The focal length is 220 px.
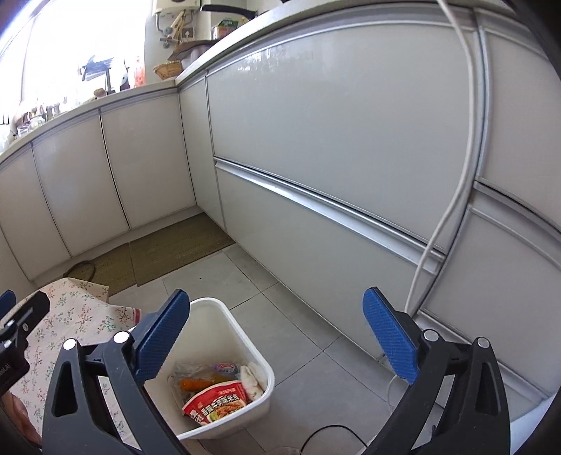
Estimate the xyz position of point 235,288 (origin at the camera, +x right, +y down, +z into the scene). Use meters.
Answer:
(-0.147, 0.199, 0.738)

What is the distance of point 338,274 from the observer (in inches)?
16.38

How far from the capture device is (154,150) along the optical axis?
2.832ft

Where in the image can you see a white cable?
[448, 210]

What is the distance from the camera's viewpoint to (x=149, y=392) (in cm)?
25.3

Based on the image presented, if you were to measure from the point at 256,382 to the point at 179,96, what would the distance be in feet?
3.749

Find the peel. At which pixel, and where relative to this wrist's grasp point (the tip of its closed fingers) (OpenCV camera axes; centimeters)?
[193, 384], offset (-19.7, 32.0, 25.6)

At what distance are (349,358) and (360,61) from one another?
2.116 ft

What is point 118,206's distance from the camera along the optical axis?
85.1cm

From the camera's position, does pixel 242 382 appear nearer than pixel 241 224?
Yes

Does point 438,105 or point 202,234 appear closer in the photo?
point 438,105

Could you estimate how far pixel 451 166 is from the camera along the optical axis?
0.586 feet

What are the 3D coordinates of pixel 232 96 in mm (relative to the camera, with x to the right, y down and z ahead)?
(-116, -354, 475)

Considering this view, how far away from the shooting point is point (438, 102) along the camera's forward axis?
158 millimetres

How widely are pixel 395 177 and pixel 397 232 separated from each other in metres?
0.078

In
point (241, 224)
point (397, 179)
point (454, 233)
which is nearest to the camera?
point (454, 233)

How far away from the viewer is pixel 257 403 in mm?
214

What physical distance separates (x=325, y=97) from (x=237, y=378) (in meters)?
0.590

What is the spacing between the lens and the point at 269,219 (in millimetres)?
556
